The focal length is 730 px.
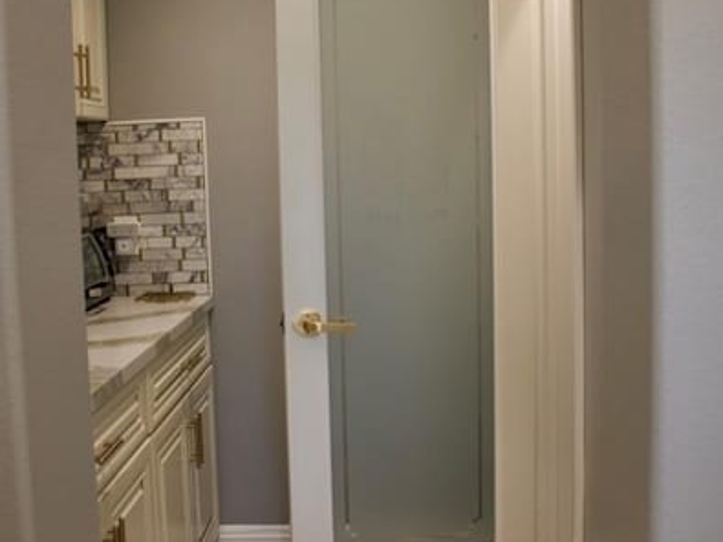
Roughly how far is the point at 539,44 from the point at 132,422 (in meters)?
1.41

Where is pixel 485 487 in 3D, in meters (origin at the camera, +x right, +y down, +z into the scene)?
(0.37, 0.63, 2.15)

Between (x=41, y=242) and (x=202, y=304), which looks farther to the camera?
(x=202, y=304)

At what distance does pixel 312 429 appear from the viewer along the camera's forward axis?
2041 mm

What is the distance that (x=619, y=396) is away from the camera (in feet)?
3.62

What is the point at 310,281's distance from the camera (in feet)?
6.48

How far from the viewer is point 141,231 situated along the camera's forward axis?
2.52 m

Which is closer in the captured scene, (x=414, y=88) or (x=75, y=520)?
(x=75, y=520)

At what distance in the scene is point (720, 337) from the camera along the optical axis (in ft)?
3.14

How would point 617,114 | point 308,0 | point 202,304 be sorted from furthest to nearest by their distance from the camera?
point 202,304 → point 308,0 → point 617,114

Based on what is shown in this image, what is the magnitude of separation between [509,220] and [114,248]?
137 cm

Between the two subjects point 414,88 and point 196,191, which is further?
point 196,191

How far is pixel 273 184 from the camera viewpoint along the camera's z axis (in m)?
2.48

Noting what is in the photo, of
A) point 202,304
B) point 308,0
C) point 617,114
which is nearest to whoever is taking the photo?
point 617,114

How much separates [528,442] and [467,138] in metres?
0.88

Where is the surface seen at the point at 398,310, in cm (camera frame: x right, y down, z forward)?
(11, 11, 209)

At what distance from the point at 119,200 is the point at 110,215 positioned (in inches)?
2.4

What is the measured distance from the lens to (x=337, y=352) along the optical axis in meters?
2.07

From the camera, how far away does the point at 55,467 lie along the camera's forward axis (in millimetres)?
1127

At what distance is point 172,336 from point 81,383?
0.81 meters

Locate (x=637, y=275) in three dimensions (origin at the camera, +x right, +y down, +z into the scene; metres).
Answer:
(0.39, 0.01, 1.01)

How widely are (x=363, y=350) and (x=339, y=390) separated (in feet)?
0.43

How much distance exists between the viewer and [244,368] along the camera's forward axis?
254cm
